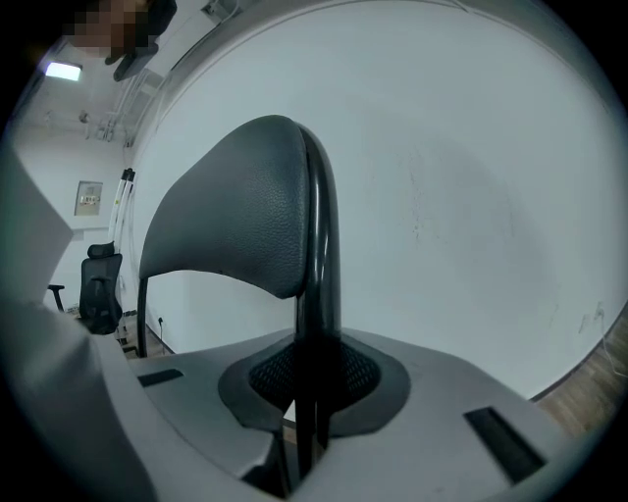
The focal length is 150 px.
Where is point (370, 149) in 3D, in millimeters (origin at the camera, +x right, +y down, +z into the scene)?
(110, -205, 257)

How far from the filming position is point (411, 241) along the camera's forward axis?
24.9cm

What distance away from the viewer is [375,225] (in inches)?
10.55

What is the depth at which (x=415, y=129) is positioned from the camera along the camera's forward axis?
8.75 inches

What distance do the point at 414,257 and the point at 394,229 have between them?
0.209ft

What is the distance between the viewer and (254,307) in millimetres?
346

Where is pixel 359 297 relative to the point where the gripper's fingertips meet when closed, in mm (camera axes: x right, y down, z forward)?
(94, 41, 176)

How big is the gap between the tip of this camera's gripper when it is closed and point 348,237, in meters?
0.21

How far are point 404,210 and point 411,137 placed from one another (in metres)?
0.16

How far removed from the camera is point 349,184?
0.904ft

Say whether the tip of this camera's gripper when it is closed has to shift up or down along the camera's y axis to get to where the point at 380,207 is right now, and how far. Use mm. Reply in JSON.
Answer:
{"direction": "up", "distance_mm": 135}

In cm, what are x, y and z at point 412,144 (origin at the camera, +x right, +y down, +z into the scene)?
(19.4, -21.4, 23.0)

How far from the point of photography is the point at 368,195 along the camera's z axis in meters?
0.27

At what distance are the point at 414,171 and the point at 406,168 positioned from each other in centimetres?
1.6

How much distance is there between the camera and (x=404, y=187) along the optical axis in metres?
0.24

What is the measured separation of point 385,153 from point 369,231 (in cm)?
16.4

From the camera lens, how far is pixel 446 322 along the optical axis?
0.22 metres

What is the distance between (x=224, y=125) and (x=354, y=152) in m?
0.47

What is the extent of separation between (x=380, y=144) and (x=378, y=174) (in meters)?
0.07

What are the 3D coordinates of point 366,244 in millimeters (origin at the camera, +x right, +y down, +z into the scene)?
(96, -11, 275)

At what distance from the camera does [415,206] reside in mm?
242
